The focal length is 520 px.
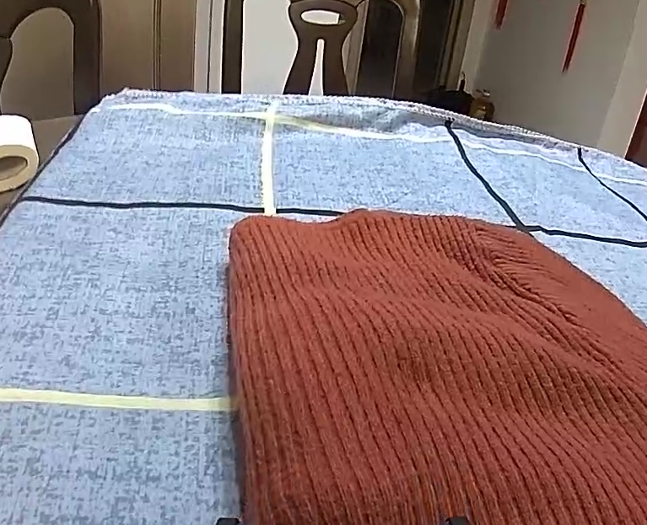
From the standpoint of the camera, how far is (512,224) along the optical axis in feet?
1.126

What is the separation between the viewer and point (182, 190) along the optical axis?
0.326 metres

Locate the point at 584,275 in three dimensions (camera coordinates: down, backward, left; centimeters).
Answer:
(0.1, -23.6, -12.8)

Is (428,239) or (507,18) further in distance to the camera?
(507,18)

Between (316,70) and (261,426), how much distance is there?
3.453 feet

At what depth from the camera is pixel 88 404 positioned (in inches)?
6.76

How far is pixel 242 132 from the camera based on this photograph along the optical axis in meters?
0.419

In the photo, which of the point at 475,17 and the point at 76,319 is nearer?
the point at 76,319

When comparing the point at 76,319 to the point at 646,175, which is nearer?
the point at 76,319

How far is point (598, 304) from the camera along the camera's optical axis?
0.212 metres

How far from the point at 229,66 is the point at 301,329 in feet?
3.154

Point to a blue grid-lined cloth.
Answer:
(76, 321)

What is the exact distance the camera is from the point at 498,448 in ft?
0.425

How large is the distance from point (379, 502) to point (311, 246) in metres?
0.136

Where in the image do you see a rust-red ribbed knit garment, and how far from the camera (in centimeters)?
(446, 406), 14.4 centimeters

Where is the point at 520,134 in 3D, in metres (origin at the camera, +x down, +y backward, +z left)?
(-0.144, -0.510, -0.202)

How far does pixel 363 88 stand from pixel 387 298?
3742 millimetres

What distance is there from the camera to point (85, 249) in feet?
0.840

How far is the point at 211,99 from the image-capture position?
17.47 inches
